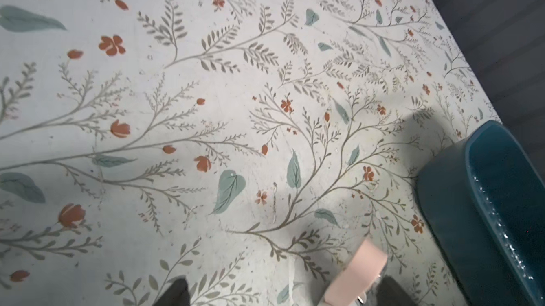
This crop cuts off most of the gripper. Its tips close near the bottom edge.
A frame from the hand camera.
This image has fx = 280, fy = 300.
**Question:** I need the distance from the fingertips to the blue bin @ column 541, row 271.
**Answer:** About 430mm

